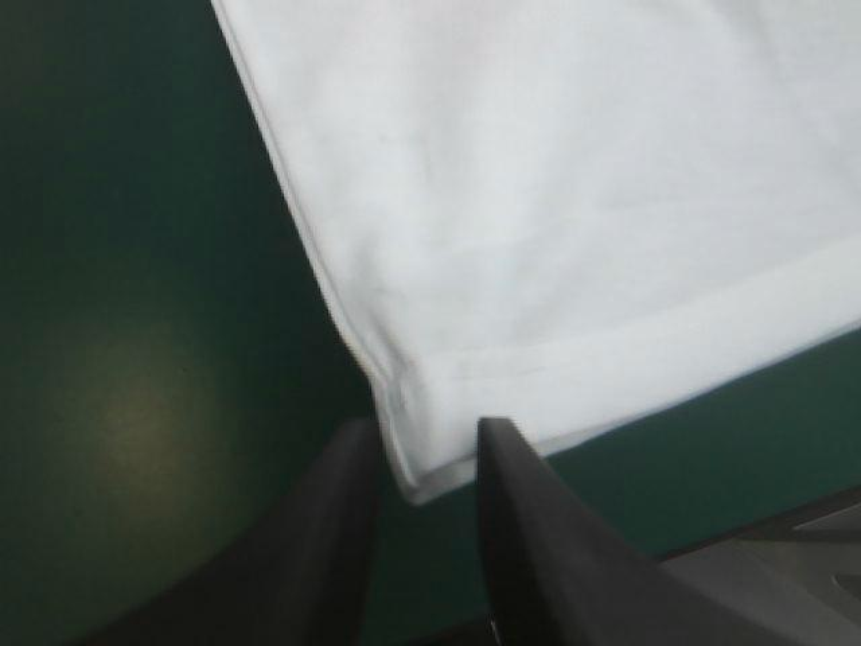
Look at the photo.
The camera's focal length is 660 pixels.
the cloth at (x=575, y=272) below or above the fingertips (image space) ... Above.
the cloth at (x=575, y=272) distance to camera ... 17.8 cm.
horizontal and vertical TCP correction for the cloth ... 3.9 cm to the right, then 1.3 cm up.
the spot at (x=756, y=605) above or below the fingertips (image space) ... Below.
